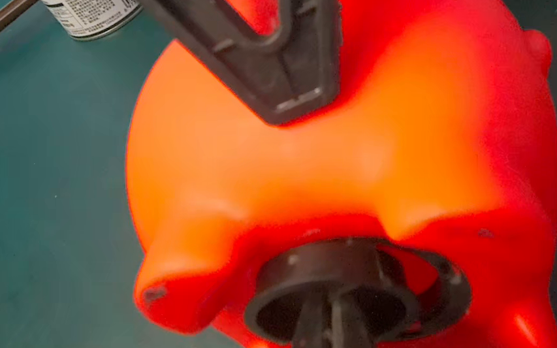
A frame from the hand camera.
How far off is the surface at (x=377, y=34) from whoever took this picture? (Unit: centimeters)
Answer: 8.4 cm
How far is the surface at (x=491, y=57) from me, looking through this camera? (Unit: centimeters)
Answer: 8.4 cm
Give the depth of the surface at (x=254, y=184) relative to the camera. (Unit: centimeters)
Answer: 8.7 cm
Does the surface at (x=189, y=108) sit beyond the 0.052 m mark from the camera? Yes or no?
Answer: yes
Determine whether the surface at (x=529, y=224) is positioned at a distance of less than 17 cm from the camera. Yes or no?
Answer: yes
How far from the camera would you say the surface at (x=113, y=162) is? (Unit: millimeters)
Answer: 253 mm
